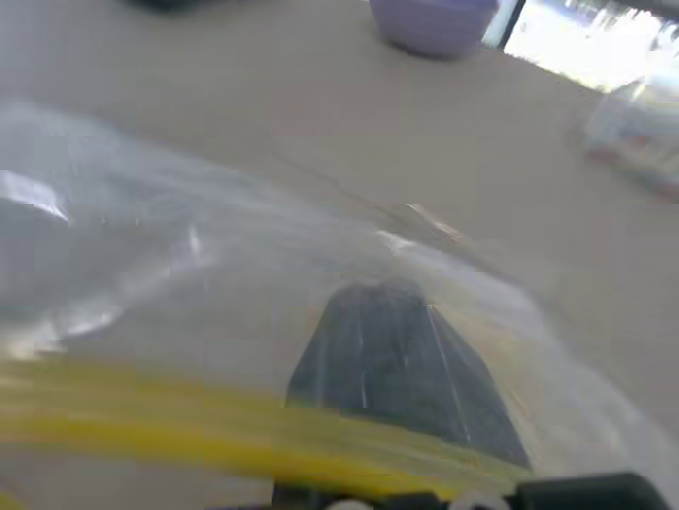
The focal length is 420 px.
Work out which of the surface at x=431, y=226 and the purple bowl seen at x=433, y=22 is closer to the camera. the surface at x=431, y=226
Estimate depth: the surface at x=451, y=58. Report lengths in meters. about 0.388 m
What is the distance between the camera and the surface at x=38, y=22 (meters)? about 0.324 m
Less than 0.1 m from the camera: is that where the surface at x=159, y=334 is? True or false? false
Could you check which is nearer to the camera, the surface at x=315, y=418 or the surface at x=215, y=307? the surface at x=315, y=418
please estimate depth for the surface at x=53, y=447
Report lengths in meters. about 0.132 m
